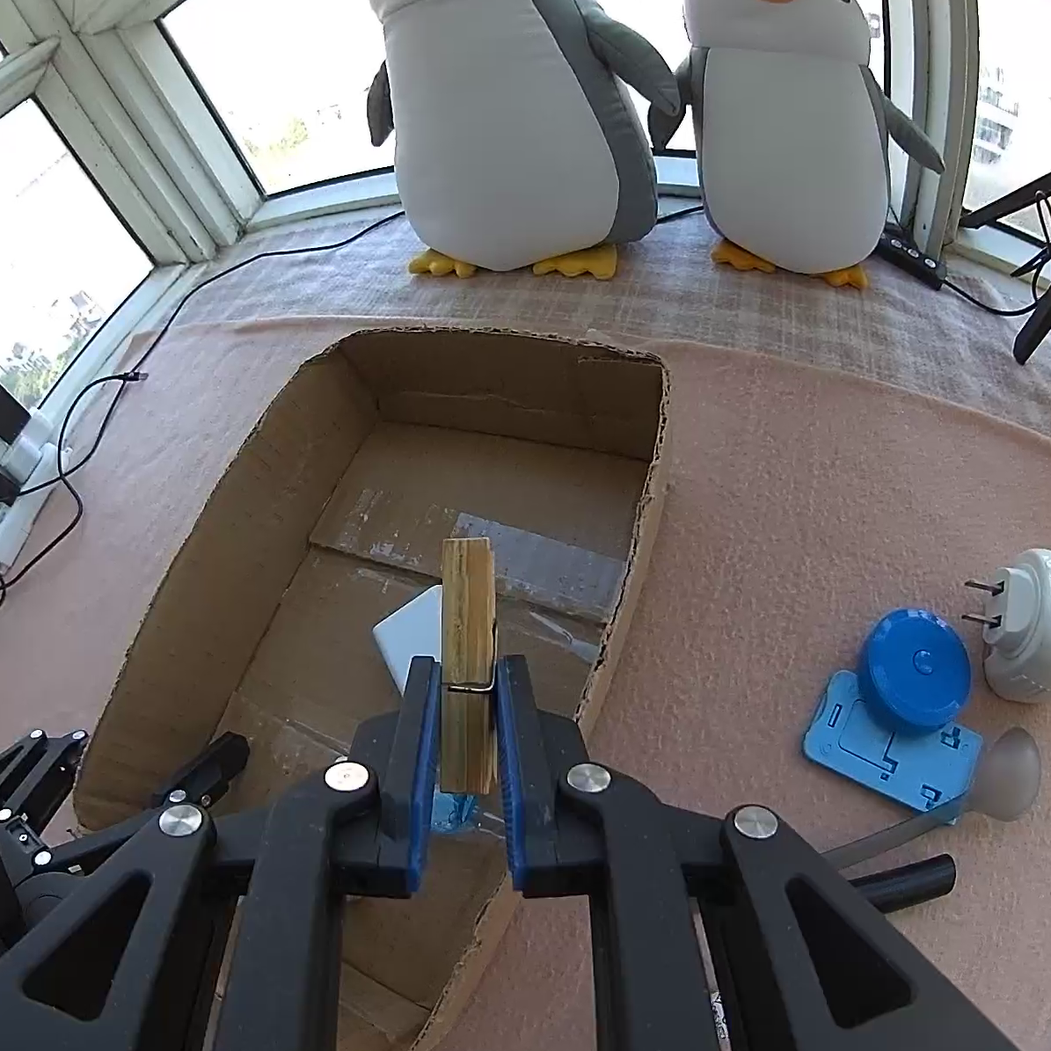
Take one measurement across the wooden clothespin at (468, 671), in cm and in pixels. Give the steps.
Real size ≈ 6.1 cm
Endpoints: (468, 796), (470, 537)
Size in pixels = √((470 − 468)² + (796 − 537)²) = 259 px
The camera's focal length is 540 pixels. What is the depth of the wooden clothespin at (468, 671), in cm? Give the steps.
Distance = focal length × real size ÷ size in pixels = 540 × 6.1 ÷ 259 = 12.7 cm
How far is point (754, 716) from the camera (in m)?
0.170
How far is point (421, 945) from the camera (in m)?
0.157
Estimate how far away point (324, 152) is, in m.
0.463
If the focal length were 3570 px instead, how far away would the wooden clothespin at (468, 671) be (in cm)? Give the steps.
Distance = focal length × real size ÷ size in pixels = 3570 × 6.1 ÷ 259 = 84.1 cm
